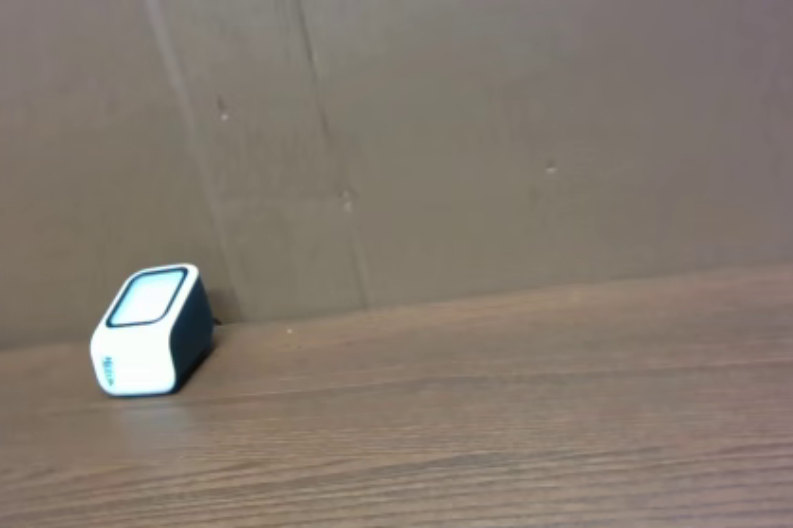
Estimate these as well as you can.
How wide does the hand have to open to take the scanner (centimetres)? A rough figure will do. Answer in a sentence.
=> The scanner is approximately 12 cm in width.
